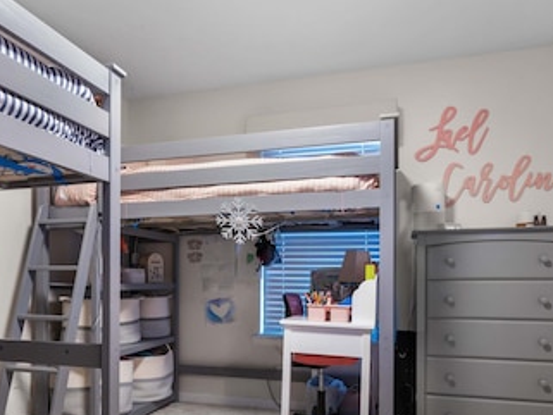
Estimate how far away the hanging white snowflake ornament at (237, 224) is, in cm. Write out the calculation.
Edges: (215, 221), (264, 221)
True size ≈ 25.3 cm
Apparent size = 264 - 215 = 49 px
Focal length ≈ 500 px
Distance = focal length * true size / apparent size = 500 * 25.3 / 49 = 258.2 cm
